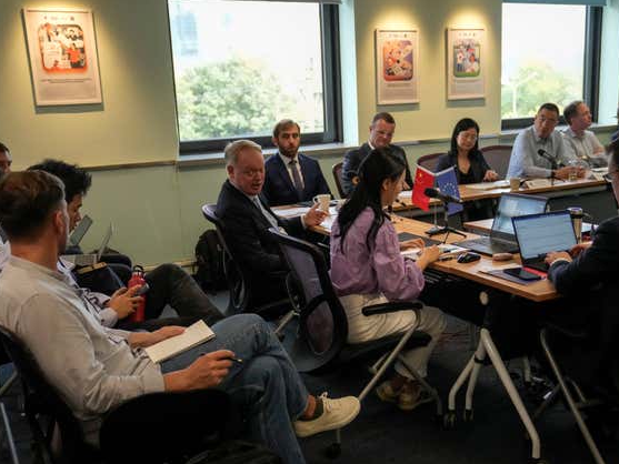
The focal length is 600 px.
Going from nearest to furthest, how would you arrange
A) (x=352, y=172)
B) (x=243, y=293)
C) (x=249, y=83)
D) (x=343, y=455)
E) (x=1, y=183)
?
(x=1, y=183) < (x=343, y=455) < (x=243, y=293) < (x=352, y=172) < (x=249, y=83)

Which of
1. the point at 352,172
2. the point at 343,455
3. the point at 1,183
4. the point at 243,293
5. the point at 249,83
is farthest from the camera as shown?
the point at 249,83

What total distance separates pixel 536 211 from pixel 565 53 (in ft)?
17.3

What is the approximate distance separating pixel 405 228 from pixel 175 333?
1707mm

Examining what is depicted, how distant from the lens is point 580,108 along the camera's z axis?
17.7 feet

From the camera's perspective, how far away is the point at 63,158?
4.72m

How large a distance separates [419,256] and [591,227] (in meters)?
1.05

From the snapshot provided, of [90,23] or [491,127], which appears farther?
[491,127]

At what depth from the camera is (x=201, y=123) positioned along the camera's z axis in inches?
215

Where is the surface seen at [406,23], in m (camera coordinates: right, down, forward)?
(0.94, -2.03, 5.80)

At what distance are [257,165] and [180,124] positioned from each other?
247 centimetres

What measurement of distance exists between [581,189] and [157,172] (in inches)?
134

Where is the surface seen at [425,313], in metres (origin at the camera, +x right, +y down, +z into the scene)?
(0.50, 0.35, 2.57)

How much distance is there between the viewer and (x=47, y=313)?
1.50 metres

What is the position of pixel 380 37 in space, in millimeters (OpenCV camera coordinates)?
(680, -1863, 5686)

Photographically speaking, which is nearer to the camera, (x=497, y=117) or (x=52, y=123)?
(x=52, y=123)

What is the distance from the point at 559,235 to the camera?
2.52 meters

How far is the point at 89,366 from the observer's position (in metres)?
1.55

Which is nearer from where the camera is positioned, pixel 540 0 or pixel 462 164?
pixel 462 164

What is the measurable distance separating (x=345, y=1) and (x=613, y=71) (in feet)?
12.1

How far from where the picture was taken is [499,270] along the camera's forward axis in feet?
7.84

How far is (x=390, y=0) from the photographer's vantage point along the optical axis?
5.69 meters

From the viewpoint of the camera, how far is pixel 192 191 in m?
5.15
